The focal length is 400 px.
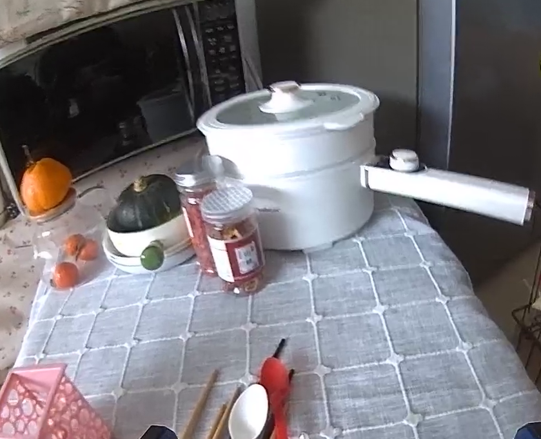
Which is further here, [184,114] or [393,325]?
[184,114]

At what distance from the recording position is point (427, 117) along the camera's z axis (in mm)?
596

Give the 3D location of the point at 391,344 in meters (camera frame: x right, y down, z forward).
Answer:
(0.118, 0.121, 0.361)

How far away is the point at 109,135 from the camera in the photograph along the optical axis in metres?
0.636

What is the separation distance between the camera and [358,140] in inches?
18.24

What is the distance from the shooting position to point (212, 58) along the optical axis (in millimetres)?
659

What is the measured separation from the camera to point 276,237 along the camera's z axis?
50.2 cm

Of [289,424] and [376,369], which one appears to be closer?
[289,424]

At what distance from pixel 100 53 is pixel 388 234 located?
534mm

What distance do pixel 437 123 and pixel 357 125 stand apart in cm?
23.7

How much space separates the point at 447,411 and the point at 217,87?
62.1cm

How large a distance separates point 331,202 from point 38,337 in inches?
17.11

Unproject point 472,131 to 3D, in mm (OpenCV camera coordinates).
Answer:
(325, -162, 595)

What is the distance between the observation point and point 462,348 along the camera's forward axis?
13.30 inches

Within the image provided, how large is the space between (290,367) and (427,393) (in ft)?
0.437

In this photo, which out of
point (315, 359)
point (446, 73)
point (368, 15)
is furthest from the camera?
point (368, 15)

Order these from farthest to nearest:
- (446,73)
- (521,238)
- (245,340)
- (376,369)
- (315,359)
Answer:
(521,238) > (446,73) > (245,340) > (315,359) > (376,369)

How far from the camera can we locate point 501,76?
0.581 m

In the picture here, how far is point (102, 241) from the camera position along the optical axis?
2.014 ft

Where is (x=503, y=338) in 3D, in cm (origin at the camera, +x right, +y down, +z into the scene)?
(23.5, 11.4, 33.8)

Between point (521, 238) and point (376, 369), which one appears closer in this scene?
point (376, 369)

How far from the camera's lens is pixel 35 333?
478 mm

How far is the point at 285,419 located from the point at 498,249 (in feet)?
2.364
